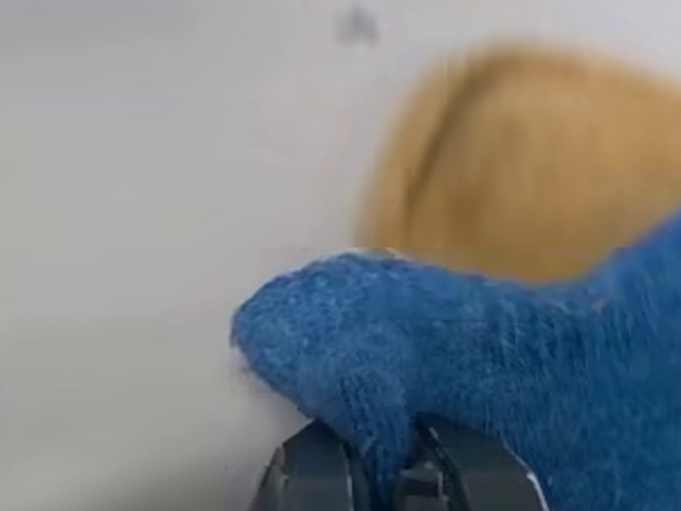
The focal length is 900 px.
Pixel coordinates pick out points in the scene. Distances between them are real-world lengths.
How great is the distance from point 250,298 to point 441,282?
36 millimetres

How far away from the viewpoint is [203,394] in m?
0.113

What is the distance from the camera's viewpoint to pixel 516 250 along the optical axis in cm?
11.8

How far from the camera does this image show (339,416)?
0.086 m

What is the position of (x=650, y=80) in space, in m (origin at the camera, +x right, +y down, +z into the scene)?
(0.048, -0.027, 0.146)

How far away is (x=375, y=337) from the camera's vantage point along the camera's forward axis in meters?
0.094

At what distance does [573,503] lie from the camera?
3.76 inches

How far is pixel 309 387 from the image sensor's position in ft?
0.295

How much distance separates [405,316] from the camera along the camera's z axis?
9.8 centimetres

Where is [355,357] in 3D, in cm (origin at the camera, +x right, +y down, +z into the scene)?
(0.1, 1.1, 9.2)

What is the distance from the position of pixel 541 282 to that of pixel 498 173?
0.020 m

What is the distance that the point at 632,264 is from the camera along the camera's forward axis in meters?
0.112

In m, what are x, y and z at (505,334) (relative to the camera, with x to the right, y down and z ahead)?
(0.018, 0.009, 0.101)

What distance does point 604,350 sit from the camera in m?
0.105
